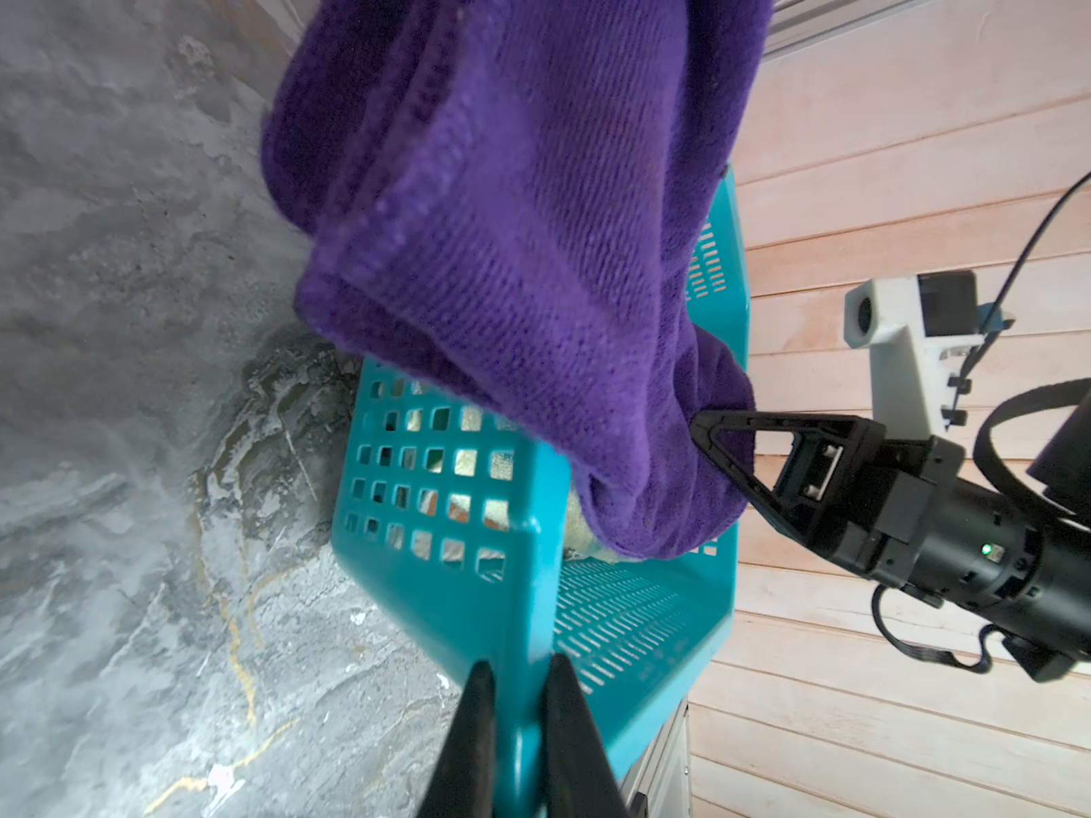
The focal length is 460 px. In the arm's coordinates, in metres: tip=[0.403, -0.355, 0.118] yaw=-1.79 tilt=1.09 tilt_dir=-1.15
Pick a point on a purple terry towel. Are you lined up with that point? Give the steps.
Purple terry towel: pixel (494, 155)
Where the gripper would land if lowered straight down: (429, 661)
Error right in the image ≈ -0.032 m (as if seen from straight overhead; perspective puts the point's pixel right of the landing spot)
Error up in the image ≈ 0.083 m
Image right, in the arm's axes = (cos(yaw), sin(yaw)) = (cos(-1.79), sin(-1.79)) = (-0.217, -0.976)
Image up, in the arm's axes = (-sin(yaw), cos(yaw)) = (0.976, -0.217)
Move = error right × image right + error up × image up = -0.032 × (-0.217, -0.976) + 0.083 × (0.976, -0.217) = (0.088, 0.013) m
New position = tip + move = (0.403, -0.355) + (0.088, 0.013) = (0.491, -0.342) m
Length of the move = √(0.088² + 0.013²) = 0.089 m
Lined up (within 0.02 m)? 0.089 ≥ 0.02, so no
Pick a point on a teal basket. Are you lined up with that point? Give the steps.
Teal basket: pixel (453, 492)
Where the gripper would land if lowered straight down: (429, 661)
Error right in the image ≈ 0.008 m
Error up in the image ≈ 0.036 m
Image right, in the arm's axes = (cos(yaw), sin(yaw)) = (cos(-1.79), sin(-1.79)) = (-0.217, -0.976)
Image up, in the arm's axes = (-sin(yaw), cos(yaw)) = (0.976, -0.217)
Move = error right × image right + error up × image up = 0.008 × (-0.217, -0.976) + 0.036 × (0.976, -0.217) = (0.033, -0.016) m
New position = tip + move = (0.403, -0.355) + (0.033, -0.016) = (0.436, -0.371) m
Length of the move = √(0.033² + (-0.016)²) = 0.037 m
Lined up (within 0.02 m)? 0.037 ≥ 0.02, so no
